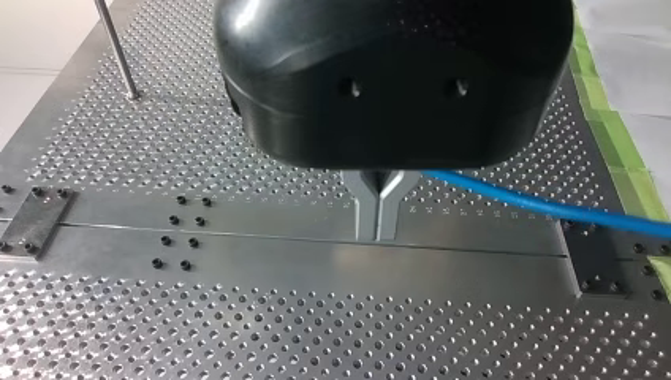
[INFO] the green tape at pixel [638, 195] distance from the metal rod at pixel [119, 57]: 70 centimetres.
